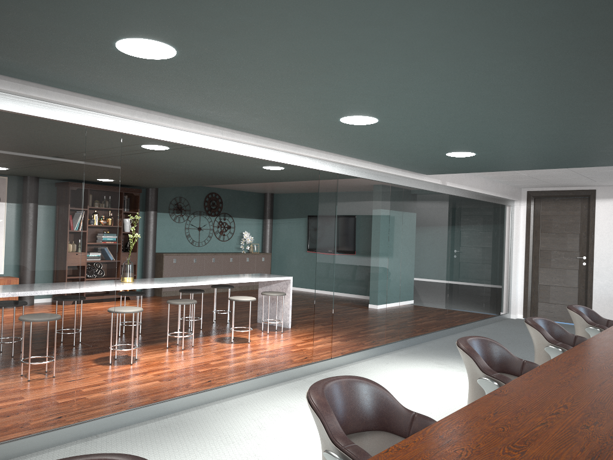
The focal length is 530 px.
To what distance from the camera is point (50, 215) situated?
3.03 m

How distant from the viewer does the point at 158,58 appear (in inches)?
91.9

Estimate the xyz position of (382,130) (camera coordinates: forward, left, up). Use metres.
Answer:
(3.77, -0.54, 0.70)

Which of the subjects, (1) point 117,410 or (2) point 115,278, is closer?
(2) point 115,278

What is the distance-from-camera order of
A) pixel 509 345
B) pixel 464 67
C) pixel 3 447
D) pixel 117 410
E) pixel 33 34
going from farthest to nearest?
pixel 509 345, pixel 117 410, pixel 3 447, pixel 464 67, pixel 33 34

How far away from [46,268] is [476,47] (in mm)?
2523

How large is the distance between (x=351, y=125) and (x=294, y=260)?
8.70 meters

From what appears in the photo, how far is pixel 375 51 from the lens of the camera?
2.17 m

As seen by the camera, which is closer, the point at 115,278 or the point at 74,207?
the point at 74,207

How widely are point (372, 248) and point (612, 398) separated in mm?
3704

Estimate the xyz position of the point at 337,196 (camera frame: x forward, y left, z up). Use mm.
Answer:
(5141, -304, 328)

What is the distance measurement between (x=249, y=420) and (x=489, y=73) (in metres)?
2.63

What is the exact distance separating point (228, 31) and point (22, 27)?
0.80 meters

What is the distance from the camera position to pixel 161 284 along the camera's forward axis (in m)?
5.62

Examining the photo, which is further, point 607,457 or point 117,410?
point 117,410

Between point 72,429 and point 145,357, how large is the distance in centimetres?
212

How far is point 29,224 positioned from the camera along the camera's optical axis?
295 centimetres

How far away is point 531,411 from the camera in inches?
70.5

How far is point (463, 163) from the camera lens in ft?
17.1

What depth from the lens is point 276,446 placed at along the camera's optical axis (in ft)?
10.5

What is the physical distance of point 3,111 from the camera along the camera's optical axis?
9.30ft

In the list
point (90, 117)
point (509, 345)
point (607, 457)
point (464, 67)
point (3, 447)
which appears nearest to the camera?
point (607, 457)

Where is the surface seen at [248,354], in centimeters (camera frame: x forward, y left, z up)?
(558, 61, -130)
